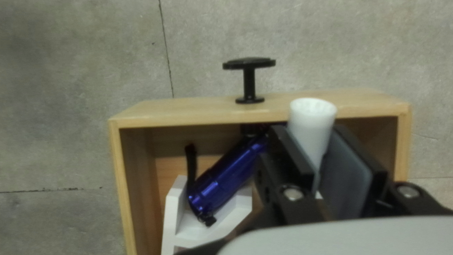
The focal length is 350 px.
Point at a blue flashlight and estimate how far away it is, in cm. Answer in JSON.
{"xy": [224, 178], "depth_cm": 23.7}
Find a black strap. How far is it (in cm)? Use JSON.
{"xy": [190, 164], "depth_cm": 26.1}
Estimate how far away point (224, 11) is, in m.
0.304
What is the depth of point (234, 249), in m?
0.079
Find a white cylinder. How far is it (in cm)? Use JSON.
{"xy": [312, 126], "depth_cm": 14.5}
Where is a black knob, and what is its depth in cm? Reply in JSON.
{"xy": [249, 80], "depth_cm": 20.7}
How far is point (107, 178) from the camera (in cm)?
39.0
